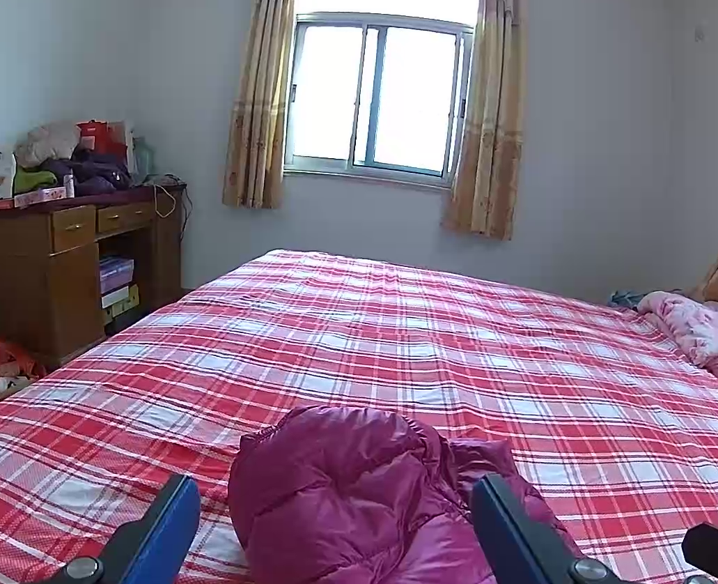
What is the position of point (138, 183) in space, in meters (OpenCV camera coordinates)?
(-1.160, -0.626, 2.048)

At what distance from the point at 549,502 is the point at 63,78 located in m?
2.614

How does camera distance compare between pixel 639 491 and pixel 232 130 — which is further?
pixel 232 130

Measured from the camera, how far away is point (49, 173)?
1.449m

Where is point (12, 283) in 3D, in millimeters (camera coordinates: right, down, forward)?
(-1460, -111, 1399)

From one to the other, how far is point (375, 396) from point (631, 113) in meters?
2.384

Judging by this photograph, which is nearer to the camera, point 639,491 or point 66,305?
point 639,491

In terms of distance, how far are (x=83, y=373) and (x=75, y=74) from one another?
7.147 feet

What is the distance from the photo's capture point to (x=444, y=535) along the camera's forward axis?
26.7 cm

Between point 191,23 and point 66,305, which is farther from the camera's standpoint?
point 191,23

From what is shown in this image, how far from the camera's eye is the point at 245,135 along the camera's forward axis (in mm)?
2180

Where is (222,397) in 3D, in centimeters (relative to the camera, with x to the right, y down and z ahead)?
(-17.7, 13.4, 52.4)

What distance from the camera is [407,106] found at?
2.244 m

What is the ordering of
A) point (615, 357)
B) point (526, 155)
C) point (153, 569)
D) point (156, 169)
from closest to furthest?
point (153, 569) → point (615, 357) → point (526, 155) → point (156, 169)

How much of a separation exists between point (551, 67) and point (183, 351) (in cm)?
233.2

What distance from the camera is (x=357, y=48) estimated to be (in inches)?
86.15

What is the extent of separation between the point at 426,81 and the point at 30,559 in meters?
2.503

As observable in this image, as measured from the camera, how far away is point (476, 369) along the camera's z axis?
721mm

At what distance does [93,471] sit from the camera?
1.096ft

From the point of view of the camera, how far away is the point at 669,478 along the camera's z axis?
0.444 meters

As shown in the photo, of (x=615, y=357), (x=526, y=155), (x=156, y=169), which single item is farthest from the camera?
(x=156, y=169)

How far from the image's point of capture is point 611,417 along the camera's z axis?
1.964 feet

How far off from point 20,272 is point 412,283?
156.0cm
